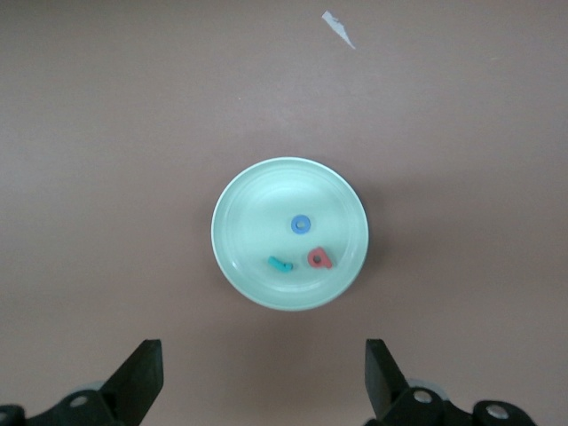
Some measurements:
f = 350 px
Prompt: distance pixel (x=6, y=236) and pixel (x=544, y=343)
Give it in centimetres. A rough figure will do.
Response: ~76 cm

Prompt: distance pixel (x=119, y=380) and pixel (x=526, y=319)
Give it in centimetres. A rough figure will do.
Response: ~50 cm

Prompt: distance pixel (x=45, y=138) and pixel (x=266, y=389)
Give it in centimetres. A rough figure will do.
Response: ~47 cm

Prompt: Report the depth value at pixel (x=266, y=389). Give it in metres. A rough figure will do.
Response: ~0.50 m

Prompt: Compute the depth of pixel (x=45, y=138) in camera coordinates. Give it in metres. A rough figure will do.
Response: ~0.46 m

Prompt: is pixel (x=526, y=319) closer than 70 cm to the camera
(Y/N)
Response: Y

